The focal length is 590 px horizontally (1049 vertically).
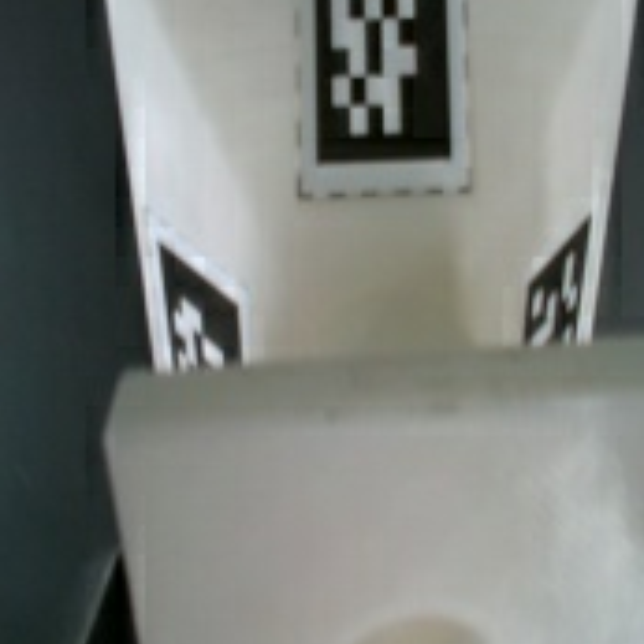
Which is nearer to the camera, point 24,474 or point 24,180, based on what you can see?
point 24,180

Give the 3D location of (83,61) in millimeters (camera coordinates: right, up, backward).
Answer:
(-43, 26, -108)

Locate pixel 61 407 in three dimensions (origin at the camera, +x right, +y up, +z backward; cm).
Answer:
(-5.6, -1.0, -13.2)

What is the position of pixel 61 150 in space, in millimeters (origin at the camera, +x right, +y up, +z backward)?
(-49, 18, -114)

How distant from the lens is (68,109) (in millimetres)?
111

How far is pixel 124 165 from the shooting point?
11.4cm

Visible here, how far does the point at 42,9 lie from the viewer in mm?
105

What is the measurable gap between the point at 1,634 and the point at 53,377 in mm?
50

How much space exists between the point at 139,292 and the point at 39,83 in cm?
2.8

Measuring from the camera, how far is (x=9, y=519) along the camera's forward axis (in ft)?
0.465

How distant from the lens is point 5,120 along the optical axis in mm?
112

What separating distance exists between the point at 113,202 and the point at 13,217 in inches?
0.76

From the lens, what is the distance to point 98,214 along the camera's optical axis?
11.8 centimetres

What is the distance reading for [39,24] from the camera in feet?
0.348

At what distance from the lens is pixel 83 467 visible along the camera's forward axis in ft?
0.450

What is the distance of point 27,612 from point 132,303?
6.0cm

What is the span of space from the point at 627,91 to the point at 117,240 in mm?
101

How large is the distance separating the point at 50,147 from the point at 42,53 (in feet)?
0.033

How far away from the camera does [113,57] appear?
108 millimetres
